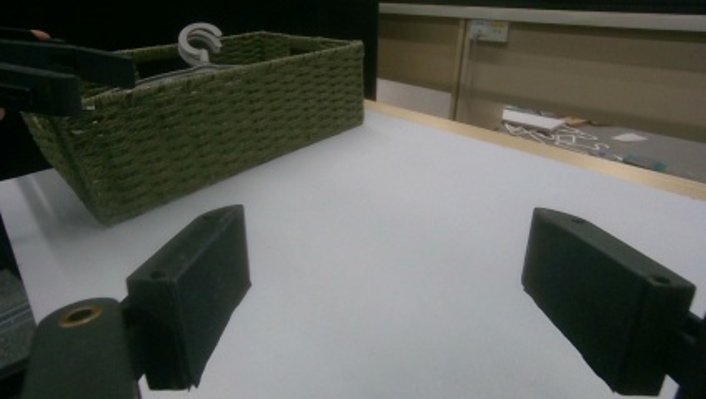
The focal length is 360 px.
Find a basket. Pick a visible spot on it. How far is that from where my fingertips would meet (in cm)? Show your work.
Where the fingertips would meet: pixel (380, 220), depth ≈ 11.2 cm
Basket: pixel (162, 137), depth ≈ 35.7 cm
Ahead = object depth - fingertip depth = 35.7 - 11.2 = 24.5 cm
Right of the fingertips ≈ -19.7 cm
Down from the fingertips ≈ -6.9 cm
Straight-line distance = sqrt(ahead^2 + right^2 + down^2) = sqrt(24.5^2 + (-19.7)^2 + (-6.9)^2) = 32.2 cm
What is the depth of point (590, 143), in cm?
206.2
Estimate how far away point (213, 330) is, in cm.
7.9
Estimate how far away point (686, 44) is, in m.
1.204
